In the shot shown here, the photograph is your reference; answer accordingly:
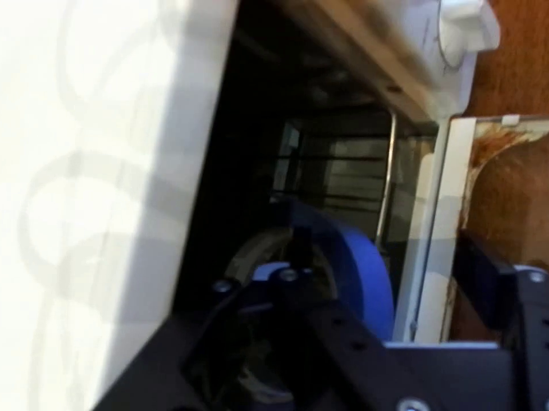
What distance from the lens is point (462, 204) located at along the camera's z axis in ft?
0.716

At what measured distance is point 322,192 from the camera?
28.6 cm

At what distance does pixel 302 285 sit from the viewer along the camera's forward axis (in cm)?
11.9

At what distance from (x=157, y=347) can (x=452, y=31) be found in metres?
0.181

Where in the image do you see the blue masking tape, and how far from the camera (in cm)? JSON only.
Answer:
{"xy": [370, 277], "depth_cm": 17.9}

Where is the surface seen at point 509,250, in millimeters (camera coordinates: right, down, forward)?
(131, 25, 224)

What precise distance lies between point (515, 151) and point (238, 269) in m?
0.171

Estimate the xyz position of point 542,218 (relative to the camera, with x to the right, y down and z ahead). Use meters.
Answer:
(0.145, 0.007, 0.217)

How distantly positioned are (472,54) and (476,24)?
0.031 metres

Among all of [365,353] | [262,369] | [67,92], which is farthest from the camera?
[262,369]

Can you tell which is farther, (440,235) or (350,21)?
(440,235)

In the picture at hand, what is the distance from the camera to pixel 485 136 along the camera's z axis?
0.735 feet

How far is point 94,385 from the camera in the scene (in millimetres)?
96

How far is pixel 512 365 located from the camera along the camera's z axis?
0.086m

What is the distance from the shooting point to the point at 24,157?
0.480 feet

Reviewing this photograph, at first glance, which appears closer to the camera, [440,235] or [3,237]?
[3,237]

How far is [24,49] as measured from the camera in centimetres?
16.9

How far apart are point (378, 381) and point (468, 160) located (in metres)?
0.179
